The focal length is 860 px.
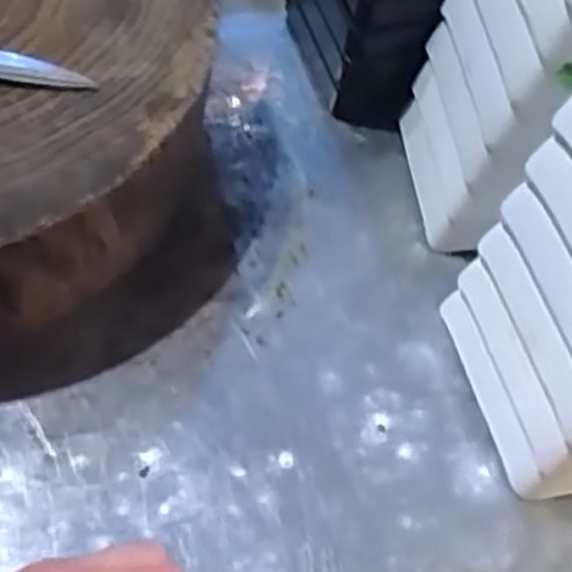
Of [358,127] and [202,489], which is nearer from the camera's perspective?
[202,489]

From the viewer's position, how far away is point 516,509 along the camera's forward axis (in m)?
0.525

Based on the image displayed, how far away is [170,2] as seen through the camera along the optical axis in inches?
20.87

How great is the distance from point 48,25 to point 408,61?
0.843 feet

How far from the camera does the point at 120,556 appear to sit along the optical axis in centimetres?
37.5

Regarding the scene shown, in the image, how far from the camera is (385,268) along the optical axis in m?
0.598

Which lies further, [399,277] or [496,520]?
[399,277]

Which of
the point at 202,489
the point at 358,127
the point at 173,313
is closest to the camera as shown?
the point at 202,489

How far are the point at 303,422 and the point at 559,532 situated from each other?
14.8 cm

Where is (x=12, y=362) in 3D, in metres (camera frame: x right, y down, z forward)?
(-0.166, 0.047, 0.515)

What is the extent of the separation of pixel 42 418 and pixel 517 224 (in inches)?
11.35

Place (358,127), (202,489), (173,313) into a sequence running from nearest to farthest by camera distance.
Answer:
(202,489) → (173,313) → (358,127)

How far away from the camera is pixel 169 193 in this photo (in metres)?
0.573

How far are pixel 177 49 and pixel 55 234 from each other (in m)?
0.143

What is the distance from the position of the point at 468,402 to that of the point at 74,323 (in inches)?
9.59

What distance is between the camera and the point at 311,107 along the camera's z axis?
0.673m

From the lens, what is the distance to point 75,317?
52.9 cm

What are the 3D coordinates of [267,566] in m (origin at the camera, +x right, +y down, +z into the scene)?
(-0.012, 0.146, 0.476)

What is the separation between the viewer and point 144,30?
0.514 meters

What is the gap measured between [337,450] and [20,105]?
0.272 metres

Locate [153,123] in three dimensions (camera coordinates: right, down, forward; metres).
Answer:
(-0.076, -0.093, 0.484)

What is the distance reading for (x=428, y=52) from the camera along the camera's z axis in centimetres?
60.7
